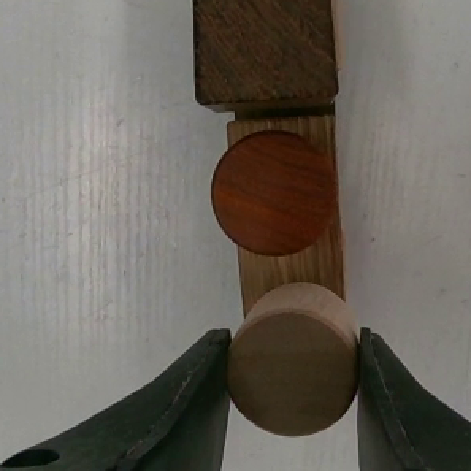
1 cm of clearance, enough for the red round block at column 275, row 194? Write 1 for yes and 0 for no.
0
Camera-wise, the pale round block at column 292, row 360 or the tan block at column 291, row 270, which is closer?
pale round block
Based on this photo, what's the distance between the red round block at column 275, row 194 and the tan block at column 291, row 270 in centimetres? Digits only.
3.7
